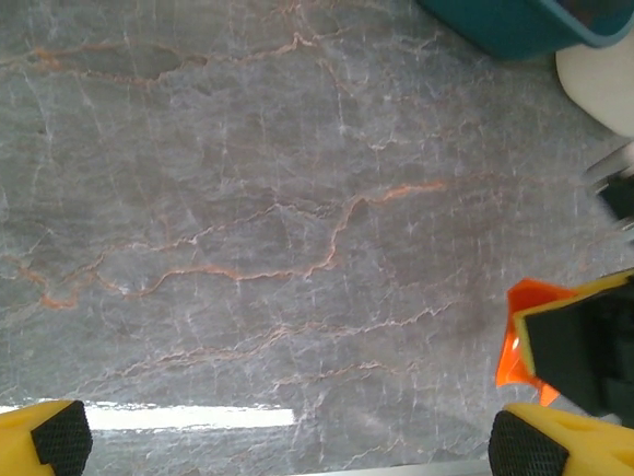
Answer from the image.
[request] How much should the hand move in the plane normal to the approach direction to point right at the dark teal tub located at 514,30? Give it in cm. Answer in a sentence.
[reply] To line the gripper up with the dark teal tub located at 514,30 in its own frame, it should move 13.2 cm to the right and 8.7 cm up.
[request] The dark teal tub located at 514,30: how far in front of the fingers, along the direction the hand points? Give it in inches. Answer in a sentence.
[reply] The gripper's remaining advance to be level with the dark teal tub located at 514,30 is 8.7 in.
